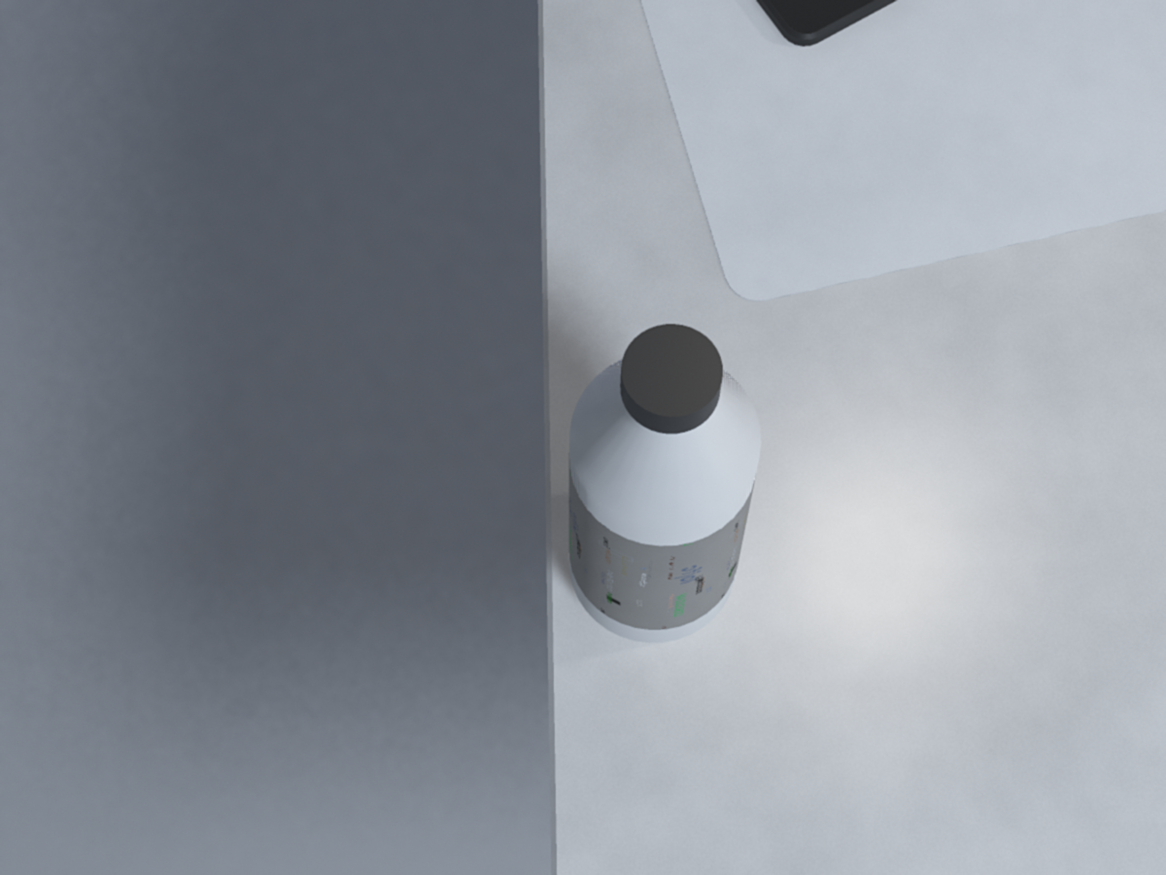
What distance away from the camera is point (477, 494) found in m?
1.717

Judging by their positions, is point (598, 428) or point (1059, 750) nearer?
point (598, 428)

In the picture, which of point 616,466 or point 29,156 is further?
point 29,156

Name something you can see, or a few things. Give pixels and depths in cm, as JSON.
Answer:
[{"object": "bottle", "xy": [660, 486], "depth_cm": 71.1}]

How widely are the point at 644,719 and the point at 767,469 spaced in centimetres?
10.5

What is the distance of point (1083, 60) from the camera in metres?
0.923

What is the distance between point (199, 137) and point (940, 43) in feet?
3.314

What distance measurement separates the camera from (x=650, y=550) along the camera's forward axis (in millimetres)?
742

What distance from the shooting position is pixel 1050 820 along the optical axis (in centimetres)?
80.6

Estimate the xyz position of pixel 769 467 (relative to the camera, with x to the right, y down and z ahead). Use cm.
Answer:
(6.8, 1.1, 85.6)

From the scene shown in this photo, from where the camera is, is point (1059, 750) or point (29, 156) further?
point (29, 156)

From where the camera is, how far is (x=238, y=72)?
1.854 m

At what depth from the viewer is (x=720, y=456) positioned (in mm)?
712

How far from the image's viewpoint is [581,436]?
725 mm

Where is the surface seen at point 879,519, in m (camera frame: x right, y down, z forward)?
(0.108, 0.030, 0.848)

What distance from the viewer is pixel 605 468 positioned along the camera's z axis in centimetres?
71.7

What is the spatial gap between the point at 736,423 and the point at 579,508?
0.066m

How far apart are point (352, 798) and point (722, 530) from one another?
936mm
